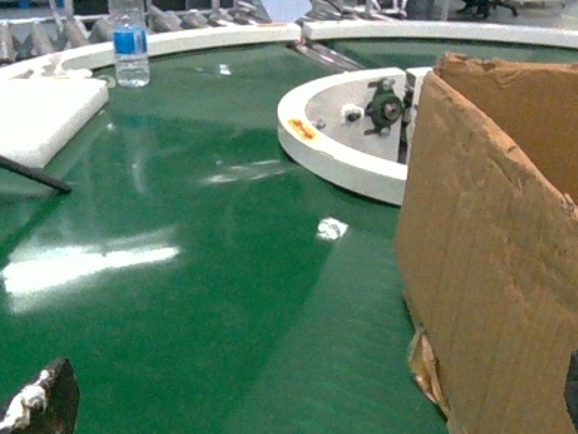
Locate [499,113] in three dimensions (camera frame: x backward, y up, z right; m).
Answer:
(-0.447, 0.076, 0.155)

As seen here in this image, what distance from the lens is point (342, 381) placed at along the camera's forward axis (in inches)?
16.69

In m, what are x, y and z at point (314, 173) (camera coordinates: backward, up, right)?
(-0.763, 0.055, 0.032)

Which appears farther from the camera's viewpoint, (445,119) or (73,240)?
(73,240)

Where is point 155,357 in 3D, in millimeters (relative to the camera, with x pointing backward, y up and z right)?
(-447, -106, -101)

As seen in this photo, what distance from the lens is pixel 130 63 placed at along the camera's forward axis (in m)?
1.09

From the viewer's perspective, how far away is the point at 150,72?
120.5 centimetres

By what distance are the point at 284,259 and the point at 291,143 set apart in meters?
0.25

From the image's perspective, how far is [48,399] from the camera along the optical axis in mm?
84

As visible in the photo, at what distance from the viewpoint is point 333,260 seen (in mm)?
574

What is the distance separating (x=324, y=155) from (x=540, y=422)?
1.690 feet

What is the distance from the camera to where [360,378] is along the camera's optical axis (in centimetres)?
42.7

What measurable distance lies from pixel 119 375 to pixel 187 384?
5.1 centimetres

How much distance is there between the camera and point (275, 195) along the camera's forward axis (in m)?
0.70

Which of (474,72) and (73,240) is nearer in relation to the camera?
(474,72)

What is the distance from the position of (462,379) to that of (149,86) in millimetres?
921

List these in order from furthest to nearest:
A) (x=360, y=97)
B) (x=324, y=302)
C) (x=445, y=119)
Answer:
(x=360, y=97) → (x=324, y=302) → (x=445, y=119)

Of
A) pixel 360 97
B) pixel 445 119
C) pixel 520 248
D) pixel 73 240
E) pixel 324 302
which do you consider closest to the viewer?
pixel 520 248

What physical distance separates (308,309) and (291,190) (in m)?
0.24

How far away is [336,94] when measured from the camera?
102.1 centimetres

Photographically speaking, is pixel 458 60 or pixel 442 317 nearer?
pixel 442 317

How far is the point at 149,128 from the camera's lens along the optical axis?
0.92 m

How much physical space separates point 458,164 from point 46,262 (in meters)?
0.40
